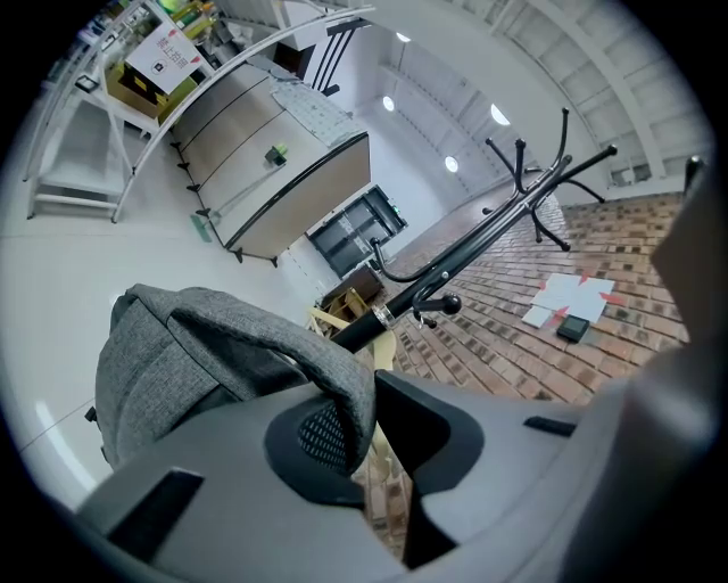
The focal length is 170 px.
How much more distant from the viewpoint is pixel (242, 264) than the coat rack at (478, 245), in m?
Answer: By about 1.30 m.
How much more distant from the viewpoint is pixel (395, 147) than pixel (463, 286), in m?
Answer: By about 3.51 m.
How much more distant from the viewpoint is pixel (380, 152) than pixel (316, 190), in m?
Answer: By about 2.99 m.
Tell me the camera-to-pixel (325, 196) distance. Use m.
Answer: Roughly 1.78 m.
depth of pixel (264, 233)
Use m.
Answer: Its depth is about 1.64 m.
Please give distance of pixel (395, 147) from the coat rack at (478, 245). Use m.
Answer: Somewhere around 6.30 m.
